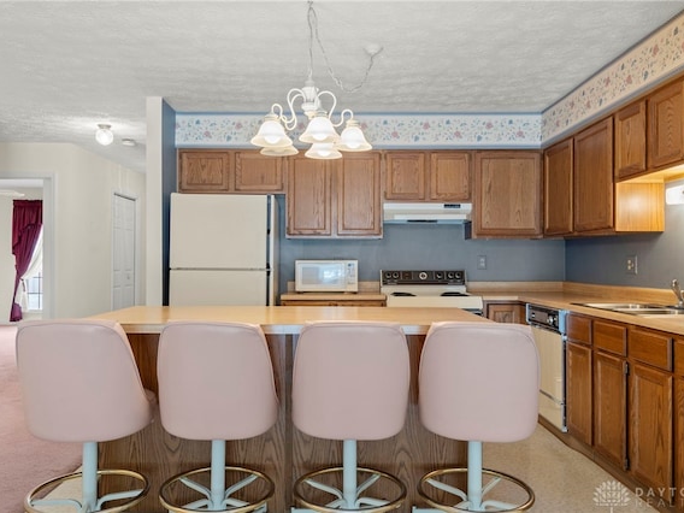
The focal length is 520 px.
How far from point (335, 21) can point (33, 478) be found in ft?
9.50

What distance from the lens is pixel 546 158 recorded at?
174 inches

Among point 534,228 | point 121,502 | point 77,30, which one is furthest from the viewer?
point 534,228

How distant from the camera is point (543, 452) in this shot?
3170 millimetres

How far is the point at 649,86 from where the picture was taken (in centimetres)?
289

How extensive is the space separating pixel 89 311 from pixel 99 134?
235cm

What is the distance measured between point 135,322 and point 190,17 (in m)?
1.65

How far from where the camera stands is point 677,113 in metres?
2.62

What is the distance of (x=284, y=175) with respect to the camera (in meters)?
4.53

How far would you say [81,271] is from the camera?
597cm

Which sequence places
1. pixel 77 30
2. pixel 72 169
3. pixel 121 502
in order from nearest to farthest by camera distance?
pixel 121 502, pixel 77 30, pixel 72 169

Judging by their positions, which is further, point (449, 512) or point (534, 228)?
point (534, 228)

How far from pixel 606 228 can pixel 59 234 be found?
17.5 ft

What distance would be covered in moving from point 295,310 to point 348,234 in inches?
76.7

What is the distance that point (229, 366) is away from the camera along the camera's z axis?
183 cm

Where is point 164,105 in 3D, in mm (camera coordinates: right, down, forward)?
(-1421, -1209, 4145)

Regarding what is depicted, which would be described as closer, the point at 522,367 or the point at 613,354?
the point at 522,367

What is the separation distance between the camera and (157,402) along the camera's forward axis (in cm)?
220

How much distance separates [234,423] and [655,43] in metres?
2.91

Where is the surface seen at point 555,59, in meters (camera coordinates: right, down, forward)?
(1.36, -1.25, 3.29)

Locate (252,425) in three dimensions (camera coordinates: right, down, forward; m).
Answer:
(-0.33, 0.61, 1.88)

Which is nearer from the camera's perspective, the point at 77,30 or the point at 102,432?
the point at 102,432

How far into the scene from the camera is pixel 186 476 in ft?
7.30
